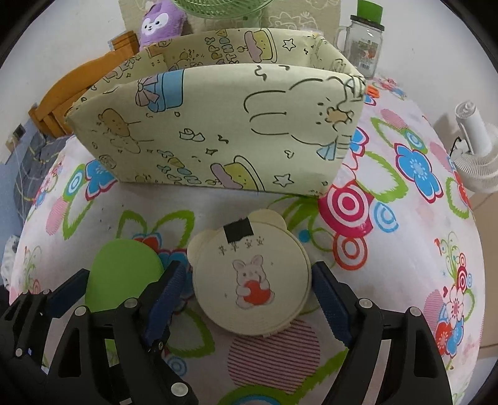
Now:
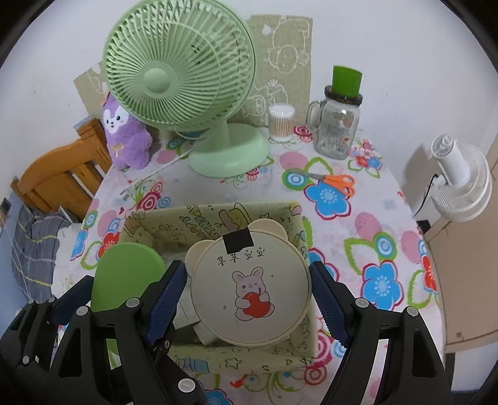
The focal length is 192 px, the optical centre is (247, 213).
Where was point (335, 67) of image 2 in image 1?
[360, 1]
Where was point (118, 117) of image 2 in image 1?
[157, 22]
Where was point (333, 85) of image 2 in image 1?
[358, 12]
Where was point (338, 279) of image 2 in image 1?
[368, 141]
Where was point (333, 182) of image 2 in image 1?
hidden
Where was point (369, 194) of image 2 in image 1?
[394, 104]
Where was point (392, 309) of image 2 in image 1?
[434, 198]
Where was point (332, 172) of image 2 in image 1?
hidden
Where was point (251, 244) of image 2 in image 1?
moved
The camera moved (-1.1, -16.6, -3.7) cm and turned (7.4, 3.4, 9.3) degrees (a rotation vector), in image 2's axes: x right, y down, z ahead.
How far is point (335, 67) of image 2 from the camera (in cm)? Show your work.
In image 1: (360, 1)
Lens distortion: too large to triangulate
Depth ≈ 22.5 cm
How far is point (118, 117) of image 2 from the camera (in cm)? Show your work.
In image 1: (157, 22)
Lens distortion: too large to triangulate
Depth ≈ 31.4 cm
